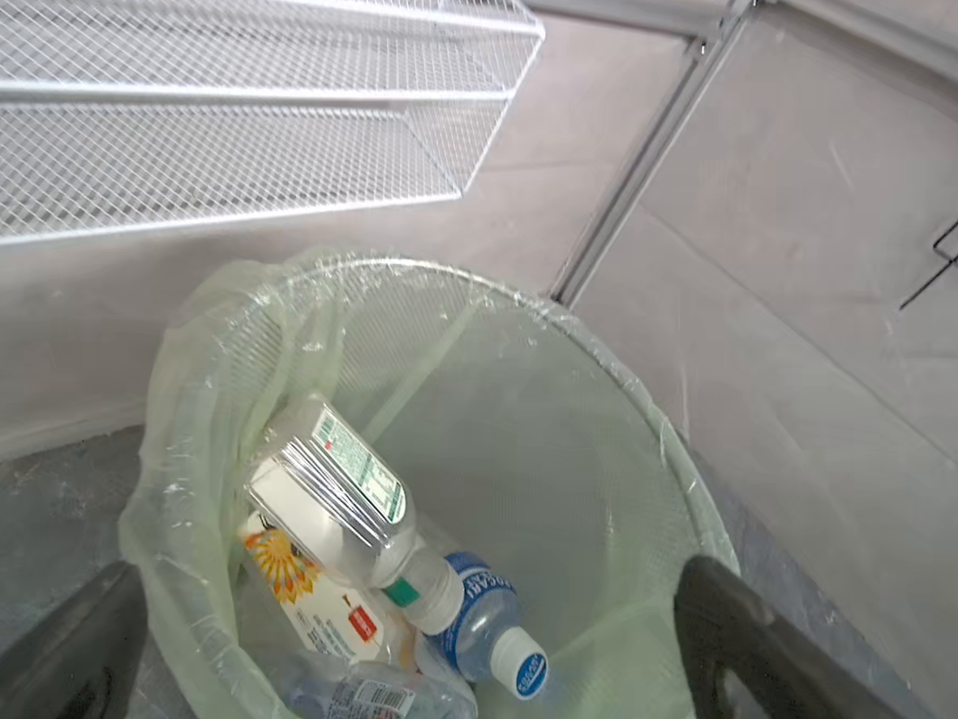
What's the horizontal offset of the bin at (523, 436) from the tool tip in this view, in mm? My estimate is 80 millimeters right.
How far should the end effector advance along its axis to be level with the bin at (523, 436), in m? Roughly 0.23 meters ahead of the tips.
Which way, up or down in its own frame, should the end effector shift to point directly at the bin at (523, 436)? Go down.
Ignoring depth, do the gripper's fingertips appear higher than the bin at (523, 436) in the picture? No.
